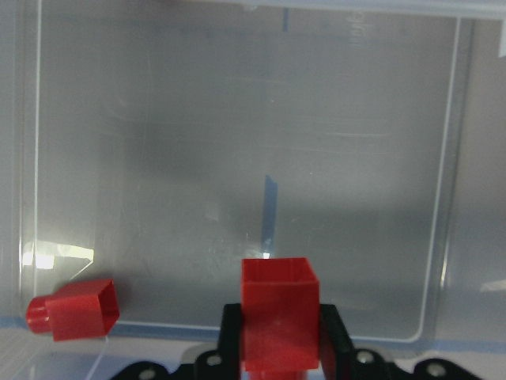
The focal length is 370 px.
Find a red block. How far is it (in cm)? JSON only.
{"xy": [81, 310], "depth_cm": 25.1}
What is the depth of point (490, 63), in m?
0.275
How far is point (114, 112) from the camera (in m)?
0.271
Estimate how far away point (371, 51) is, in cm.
27.1
